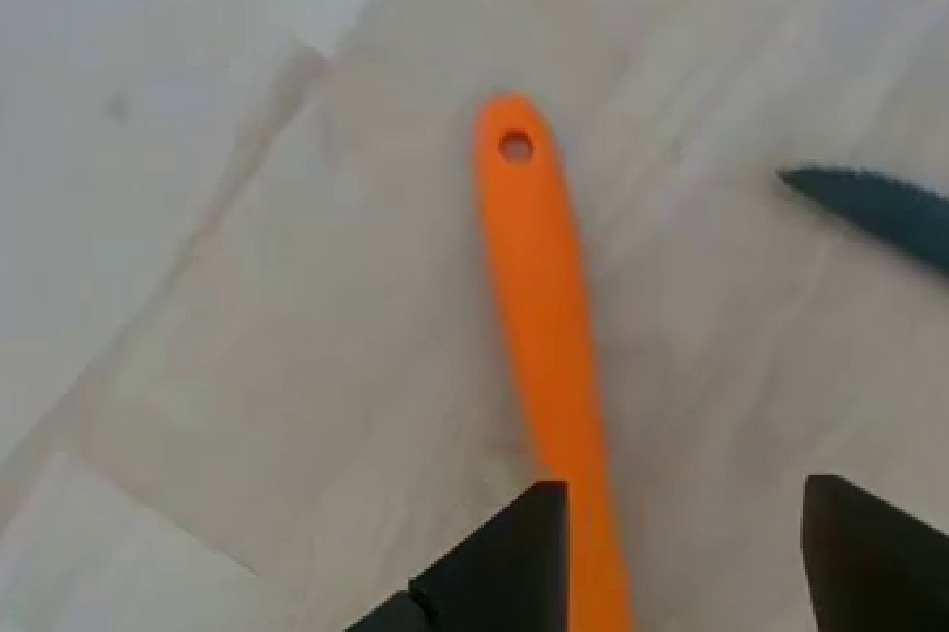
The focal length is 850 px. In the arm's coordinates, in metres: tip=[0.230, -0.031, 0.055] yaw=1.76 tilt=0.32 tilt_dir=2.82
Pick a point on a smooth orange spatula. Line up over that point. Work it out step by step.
Smooth orange spatula: at (552, 377)
Spot straight below the gripper: (607, 436)
Error right in the picture ~ -0.011 m
Error up in the picture ~ 0.012 m
Picture right, in the arm's axes = (cos(yaw), sin(yaw)) = (cos(1.76), sin(1.76)) = (-0.188, 0.982)
Picture up, in the arm's axes = (-sin(yaw), cos(yaw)) = (-0.982, -0.188)
Move = error right * picture right + error up * picture up = -0.011 * (-0.188, 0.982) + 0.012 * (-0.982, -0.188) = (-0.010, -0.013) m
Goal = tip + move = (0.230, -0.031) + (-0.010, -0.013) = (0.220, -0.044) m
Length of the move = sqrt((-0.010)**2 + (-0.013)**2) = 0.016 m
Lined up already (within 0.02 m)? 0.016 < 0.02, so yes
